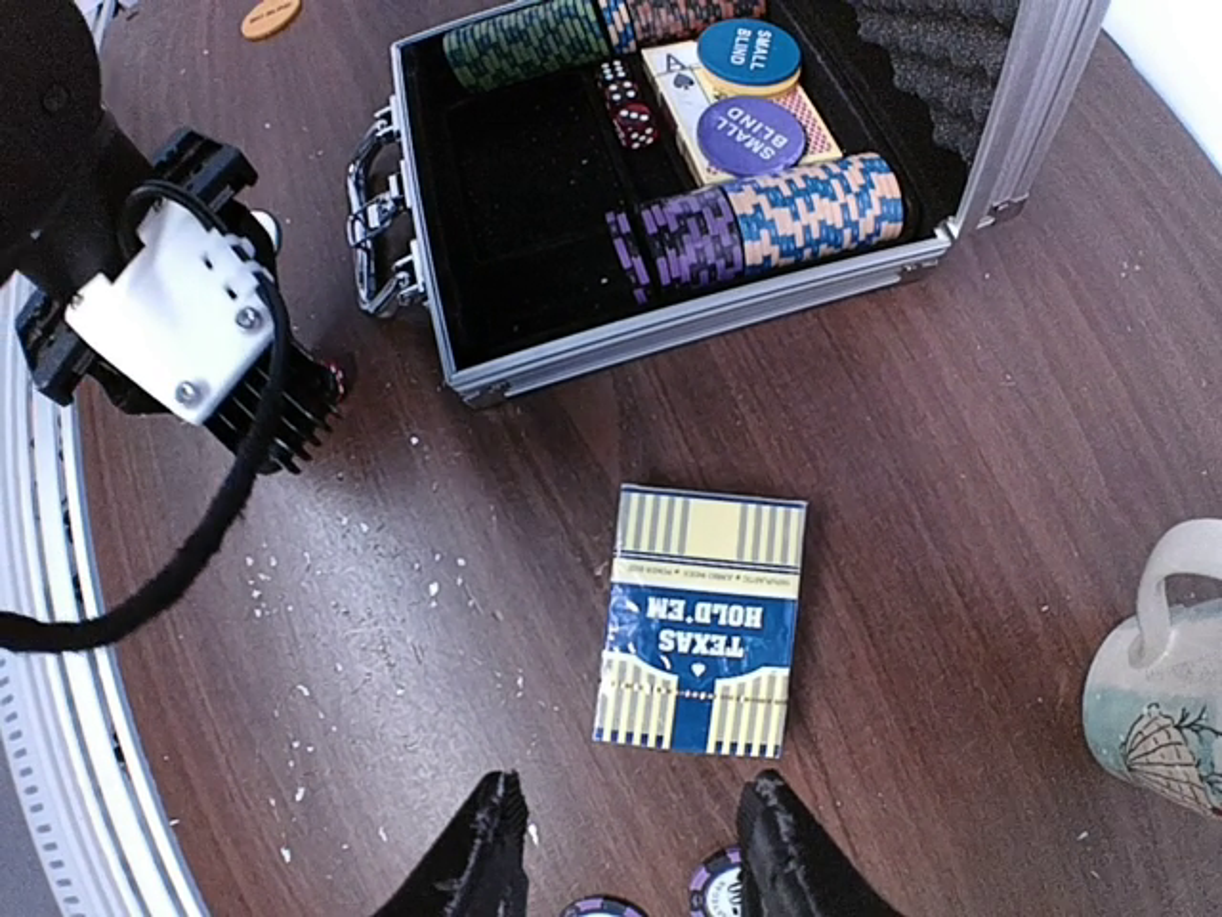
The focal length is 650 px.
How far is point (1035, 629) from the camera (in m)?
0.22
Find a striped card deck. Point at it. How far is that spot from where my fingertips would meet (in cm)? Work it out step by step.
Where the fingertips would meet: pixel (630, 801), depth: about 9.2 cm
Striped card deck: pixel (707, 574), depth: about 21.7 cm
Forward = object depth - fingertip depth = 21.7 - 9.2 = 12.5 cm
Right of the fingertips: about 2.8 cm
Down from the fingertips: about -1.4 cm
Total distance = sqrt(forward^2 + right^2 + down^2) = sqrt(12.5^2 + 2.8^2 + (-1.4)^2) = 12.9 cm
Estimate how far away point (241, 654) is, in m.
0.24
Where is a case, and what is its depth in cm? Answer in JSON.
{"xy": [478, 228], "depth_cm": 27.2}
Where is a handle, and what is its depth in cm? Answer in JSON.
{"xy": [371, 214], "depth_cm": 26.7}
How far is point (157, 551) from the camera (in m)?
0.26
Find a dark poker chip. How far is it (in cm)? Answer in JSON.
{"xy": [715, 887], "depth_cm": 20.3}
